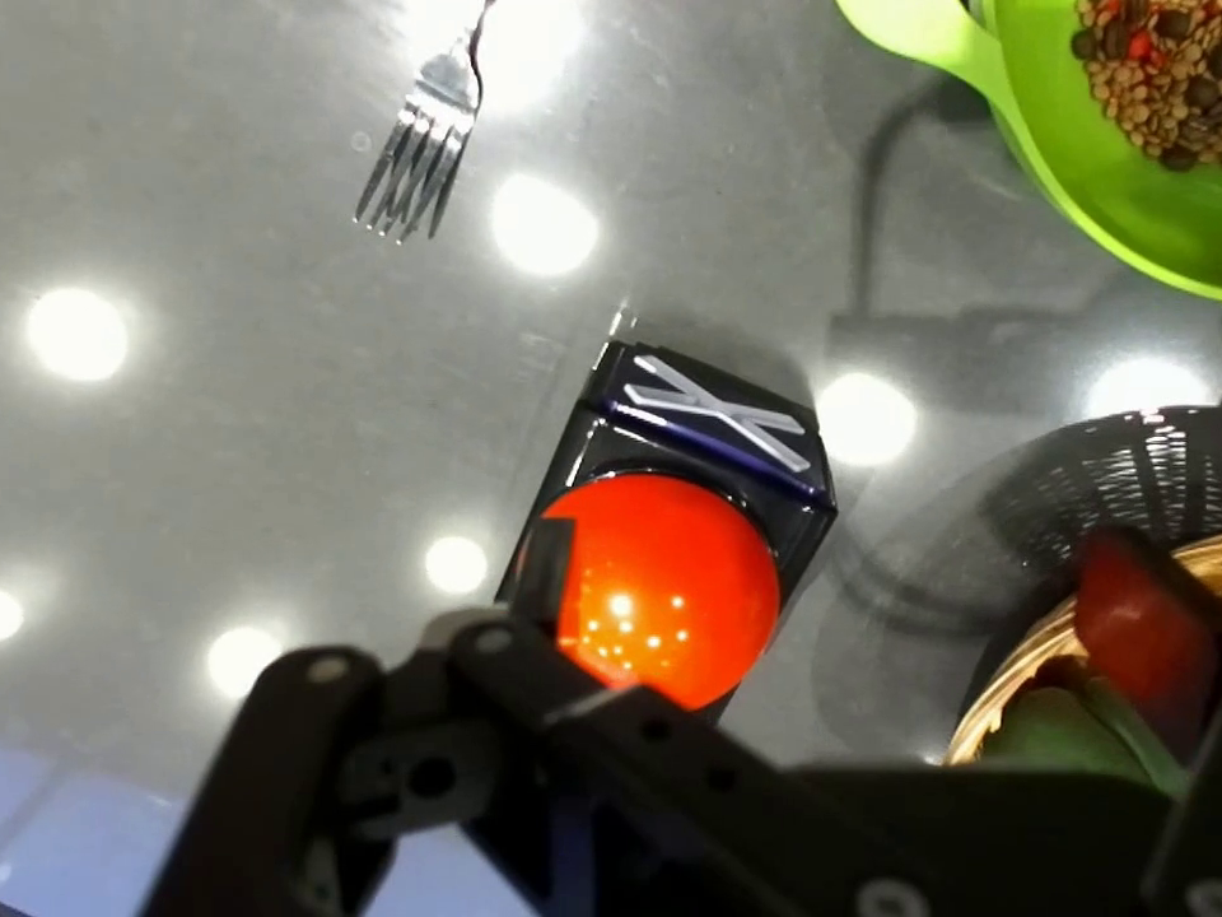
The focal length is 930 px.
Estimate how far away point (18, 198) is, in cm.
37.0
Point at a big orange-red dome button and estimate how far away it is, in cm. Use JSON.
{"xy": [675, 587], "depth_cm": 29.2}
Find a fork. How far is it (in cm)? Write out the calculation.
Location: (427, 140)
Opposite edges: (404, 102), (471, 133)
Apparent span = sqrt((471 - 404)^2 + (133 - 102)^2) = 74 px
Real span ≈ 2.7 cm
Depth = focal length * real span / apparent span = 930 * 2.7 / 74 = 33.9 cm
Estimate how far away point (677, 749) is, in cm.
8.9
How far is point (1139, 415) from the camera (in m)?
0.364
